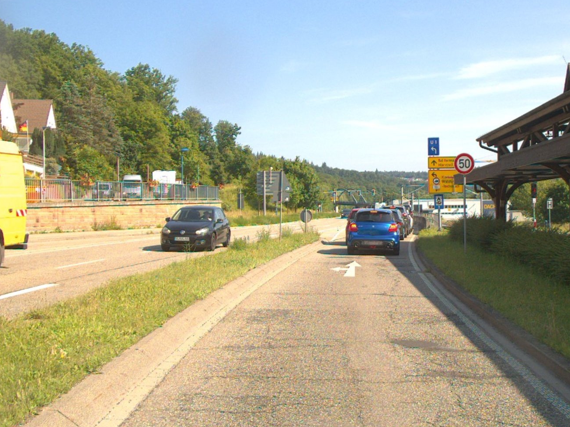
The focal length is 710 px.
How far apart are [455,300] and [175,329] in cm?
513

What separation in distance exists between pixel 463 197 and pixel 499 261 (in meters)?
20.0

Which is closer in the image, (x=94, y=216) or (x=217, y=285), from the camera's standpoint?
(x=217, y=285)

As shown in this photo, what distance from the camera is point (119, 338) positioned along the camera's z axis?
271 inches

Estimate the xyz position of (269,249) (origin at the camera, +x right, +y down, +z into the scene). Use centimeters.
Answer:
(-46, 99, 2056)

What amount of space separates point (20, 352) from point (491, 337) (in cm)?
495

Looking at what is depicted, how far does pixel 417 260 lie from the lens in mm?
20010

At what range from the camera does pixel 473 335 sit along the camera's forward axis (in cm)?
808

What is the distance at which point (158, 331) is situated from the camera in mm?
7555

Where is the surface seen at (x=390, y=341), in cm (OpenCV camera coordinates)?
(118, 137, 785)

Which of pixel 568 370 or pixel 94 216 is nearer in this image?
pixel 568 370

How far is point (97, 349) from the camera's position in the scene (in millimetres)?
6186

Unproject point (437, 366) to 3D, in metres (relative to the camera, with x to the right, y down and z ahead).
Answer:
(1.41, 1.36, 6.47)

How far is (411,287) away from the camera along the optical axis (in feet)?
42.8

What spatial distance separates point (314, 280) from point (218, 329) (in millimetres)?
5855

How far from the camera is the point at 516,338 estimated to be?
8.00 metres

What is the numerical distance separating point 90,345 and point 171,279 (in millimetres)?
5023

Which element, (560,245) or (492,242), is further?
(492,242)

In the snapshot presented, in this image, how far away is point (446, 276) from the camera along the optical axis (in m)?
14.2

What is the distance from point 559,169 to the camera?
19686mm

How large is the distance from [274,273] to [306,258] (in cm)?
477

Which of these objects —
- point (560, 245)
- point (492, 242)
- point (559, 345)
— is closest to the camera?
point (559, 345)

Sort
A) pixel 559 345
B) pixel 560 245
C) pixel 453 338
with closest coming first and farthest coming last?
1. pixel 559 345
2. pixel 453 338
3. pixel 560 245
